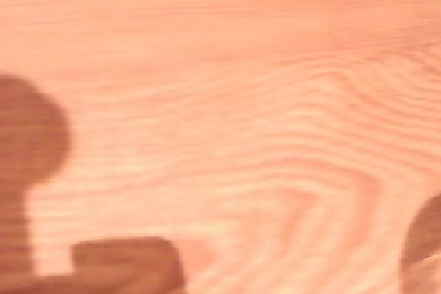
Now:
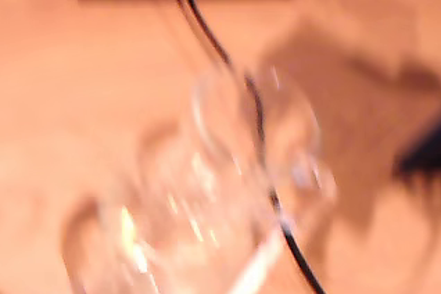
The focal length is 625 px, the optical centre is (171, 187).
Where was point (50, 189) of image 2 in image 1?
[382, 167]
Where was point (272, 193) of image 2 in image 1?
out of view
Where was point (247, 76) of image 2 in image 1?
out of view
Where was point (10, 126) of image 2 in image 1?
[318, 39]
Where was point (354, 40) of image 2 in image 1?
out of view
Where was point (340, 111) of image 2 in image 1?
out of view
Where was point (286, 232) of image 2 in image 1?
out of view
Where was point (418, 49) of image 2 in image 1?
out of view
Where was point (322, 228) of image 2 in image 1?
out of view
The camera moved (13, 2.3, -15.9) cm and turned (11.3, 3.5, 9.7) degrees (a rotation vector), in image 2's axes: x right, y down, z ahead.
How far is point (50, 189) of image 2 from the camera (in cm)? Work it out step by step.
Match in image 1: (382, 167)
Lens distortion: small
Corrected for the turn = (382, 167) rotated by (-11.3, -3.5, -9.7) degrees = (346, 258)
Disparity in x = 346 - 50 = 296 px
Pixels from centre = 346 - 171 = 175 px
Depth = (focal length × move right - pixels from centre × move ahead) / disparity = (625 × 13 - 175 × (-15.9)) / 296 = (8125 - (-2782.5)) / 296 = 10907.5 / 296 = 36.8 cm
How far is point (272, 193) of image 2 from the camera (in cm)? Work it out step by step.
Match in image 1: out of view, so can't triangulate
Depth ≈ 41.5 cm
